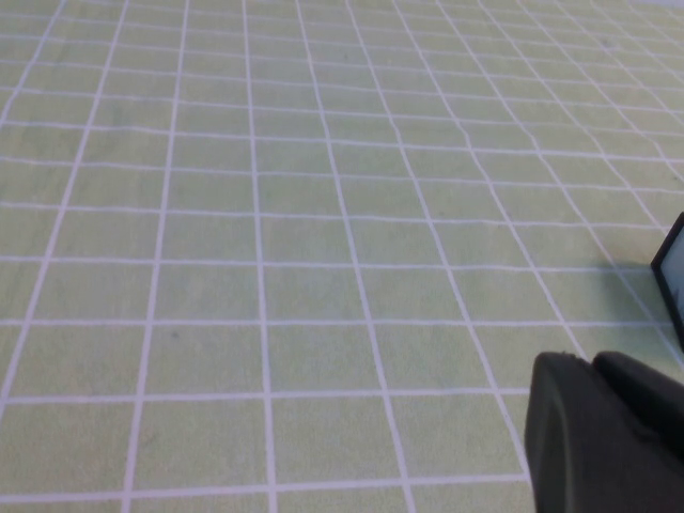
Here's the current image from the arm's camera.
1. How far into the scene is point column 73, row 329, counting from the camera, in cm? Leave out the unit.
27.3
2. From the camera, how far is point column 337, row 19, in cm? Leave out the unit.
57.8
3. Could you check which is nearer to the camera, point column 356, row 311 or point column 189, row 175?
point column 356, row 311
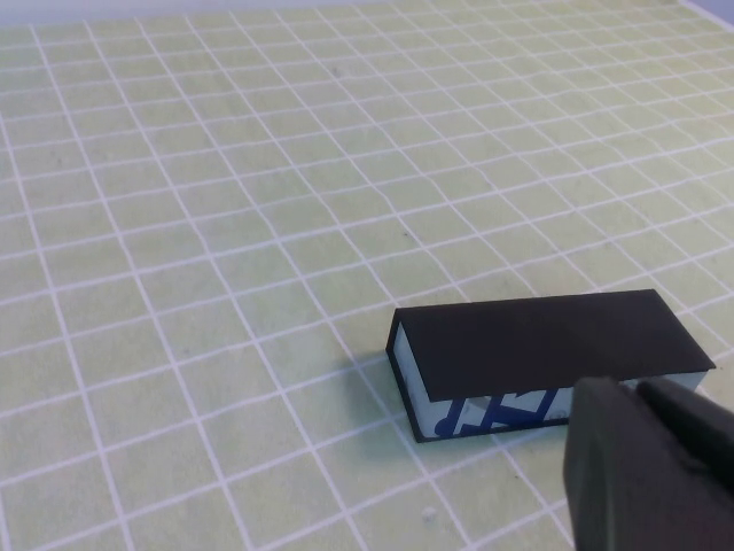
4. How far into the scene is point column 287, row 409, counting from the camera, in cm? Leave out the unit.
38.7
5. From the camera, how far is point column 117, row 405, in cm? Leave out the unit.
37.3
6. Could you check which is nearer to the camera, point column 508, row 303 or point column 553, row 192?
point column 508, row 303
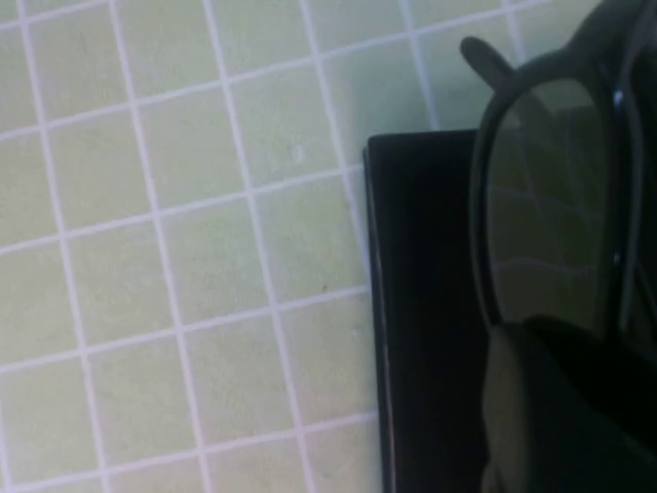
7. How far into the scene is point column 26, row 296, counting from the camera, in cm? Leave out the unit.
25.2
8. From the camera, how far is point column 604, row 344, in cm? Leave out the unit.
11.3
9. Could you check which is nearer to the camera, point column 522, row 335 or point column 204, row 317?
point column 522, row 335
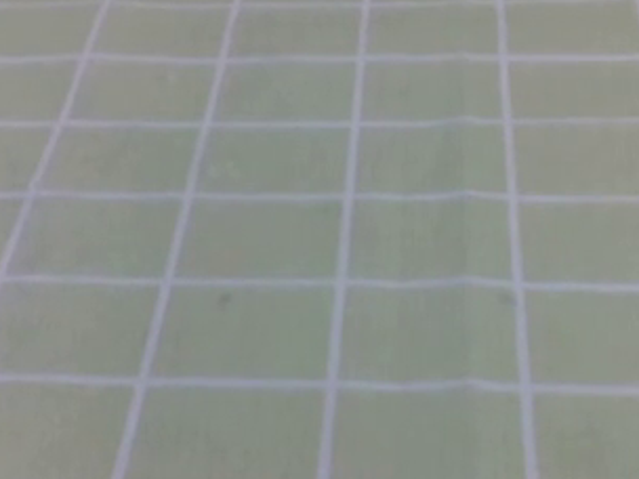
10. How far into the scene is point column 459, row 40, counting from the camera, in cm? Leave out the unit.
45.9
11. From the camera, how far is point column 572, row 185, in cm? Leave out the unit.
38.6
